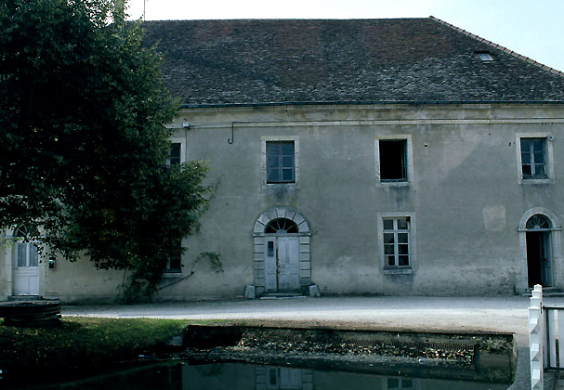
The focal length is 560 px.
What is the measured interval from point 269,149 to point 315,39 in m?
5.04

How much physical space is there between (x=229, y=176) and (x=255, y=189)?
86 cm

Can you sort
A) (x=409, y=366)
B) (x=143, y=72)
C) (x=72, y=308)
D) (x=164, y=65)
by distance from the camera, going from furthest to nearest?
1. (x=164, y=65)
2. (x=72, y=308)
3. (x=143, y=72)
4. (x=409, y=366)

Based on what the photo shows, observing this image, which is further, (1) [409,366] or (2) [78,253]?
(2) [78,253]

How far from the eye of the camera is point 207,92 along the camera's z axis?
16820mm

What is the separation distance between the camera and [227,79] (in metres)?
17.4

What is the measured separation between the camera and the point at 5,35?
8479 millimetres

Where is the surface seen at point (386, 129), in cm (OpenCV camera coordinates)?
(311, -196, 1670)

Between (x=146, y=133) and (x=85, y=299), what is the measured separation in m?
8.23

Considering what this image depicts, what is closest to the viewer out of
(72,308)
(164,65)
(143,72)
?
(143,72)

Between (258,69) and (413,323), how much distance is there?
10.5 m

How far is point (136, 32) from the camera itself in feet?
34.6

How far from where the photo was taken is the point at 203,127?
16.6 metres

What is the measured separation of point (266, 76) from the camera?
17.6 meters

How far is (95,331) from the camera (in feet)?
32.5

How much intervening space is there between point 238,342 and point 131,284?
7.11 metres

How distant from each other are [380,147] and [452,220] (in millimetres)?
3167

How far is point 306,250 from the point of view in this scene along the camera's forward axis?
640 inches

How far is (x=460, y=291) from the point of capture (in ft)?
53.2

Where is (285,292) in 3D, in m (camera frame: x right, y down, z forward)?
(0.11, 2.83, 16.25)

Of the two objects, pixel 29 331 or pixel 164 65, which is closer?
pixel 29 331

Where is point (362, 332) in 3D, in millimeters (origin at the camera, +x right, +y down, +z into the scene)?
(1344, 2294, 9253)

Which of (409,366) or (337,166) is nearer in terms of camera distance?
(409,366)
